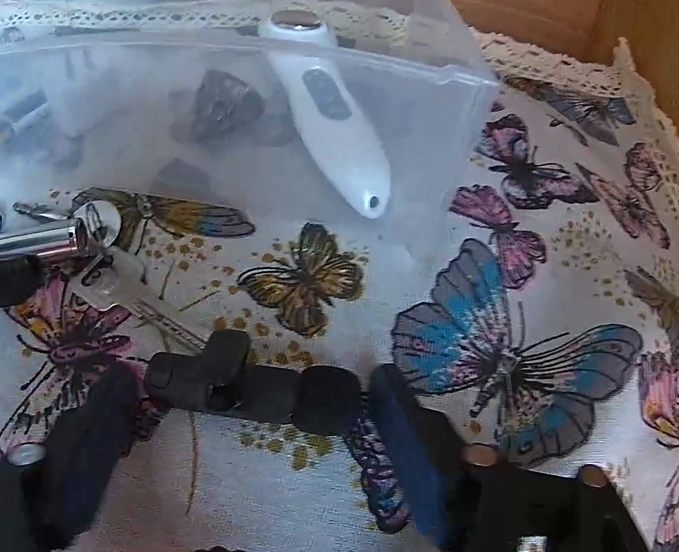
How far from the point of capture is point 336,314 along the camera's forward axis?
138 mm

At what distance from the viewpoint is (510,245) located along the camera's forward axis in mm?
168

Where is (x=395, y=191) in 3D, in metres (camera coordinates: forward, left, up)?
(0.142, -0.020, 0.029)

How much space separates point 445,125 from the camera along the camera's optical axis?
0.377 ft

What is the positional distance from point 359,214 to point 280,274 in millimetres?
38

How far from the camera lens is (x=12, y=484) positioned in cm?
5.2

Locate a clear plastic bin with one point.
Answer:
(459,88)

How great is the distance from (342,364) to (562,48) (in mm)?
398

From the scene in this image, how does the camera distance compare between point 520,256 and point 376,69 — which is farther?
point 520,256

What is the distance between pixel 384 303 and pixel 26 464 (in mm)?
116

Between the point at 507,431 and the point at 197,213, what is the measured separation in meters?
0.135

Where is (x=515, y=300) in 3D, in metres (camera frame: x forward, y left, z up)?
(0.152, -0.069, -0.010)

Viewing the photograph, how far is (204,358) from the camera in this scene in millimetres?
105

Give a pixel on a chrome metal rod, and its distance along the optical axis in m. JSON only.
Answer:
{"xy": [37, 242], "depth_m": 0.119}

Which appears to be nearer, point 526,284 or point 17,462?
point 17,462

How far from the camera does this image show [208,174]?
0.146m

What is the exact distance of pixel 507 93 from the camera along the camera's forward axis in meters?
0.258

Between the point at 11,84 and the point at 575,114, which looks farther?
the point at 575,114

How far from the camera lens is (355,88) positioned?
110 mm
